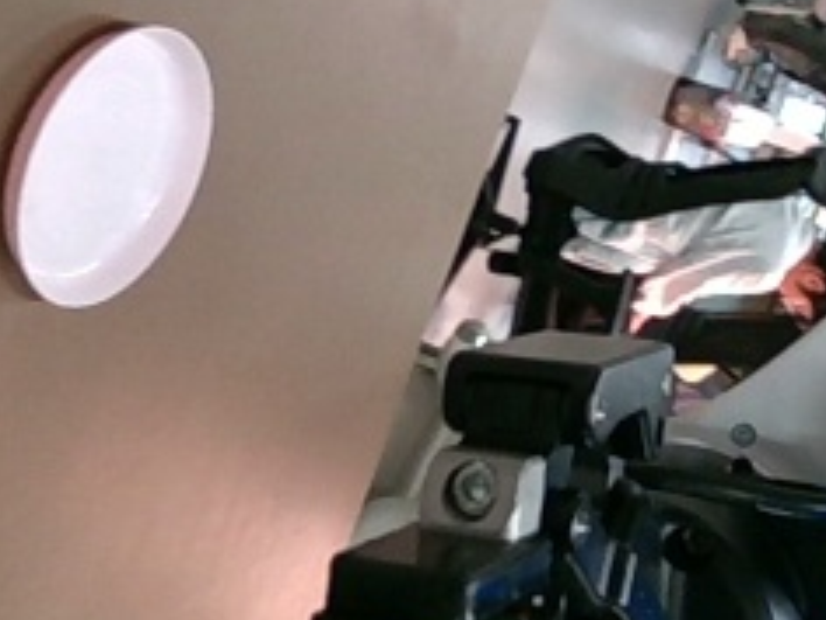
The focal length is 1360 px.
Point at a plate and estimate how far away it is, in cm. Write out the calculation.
Location: (113, 141)
Edges: (60, 306), (153, 27)
Size in the image = sqrt((153 - 60)^2 + (306 - 27)^2) = 294 px
Actual size ≈ 18.6 cm
Distance from the camera = focal length * actual size / size in the image = 1360 * 18.6 / 294 = 86.0 cm
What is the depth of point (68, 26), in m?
0.783
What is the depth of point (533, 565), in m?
0.206
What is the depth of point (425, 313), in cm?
153.7
